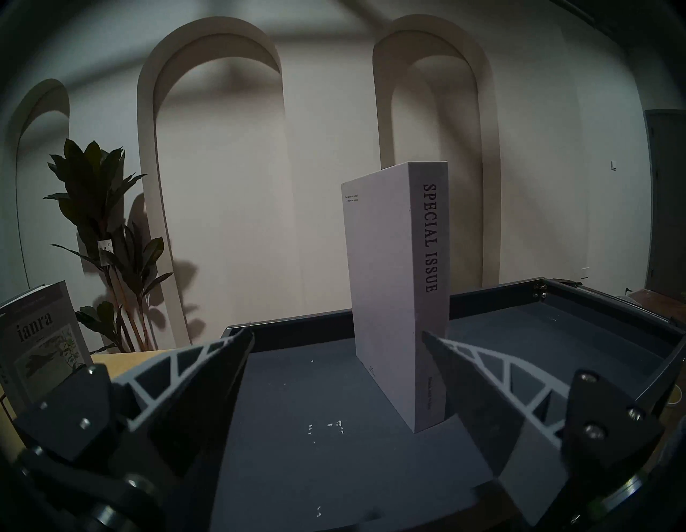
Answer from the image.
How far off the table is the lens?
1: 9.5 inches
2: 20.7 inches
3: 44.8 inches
1

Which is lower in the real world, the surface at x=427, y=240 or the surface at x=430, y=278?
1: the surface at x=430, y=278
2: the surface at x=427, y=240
1

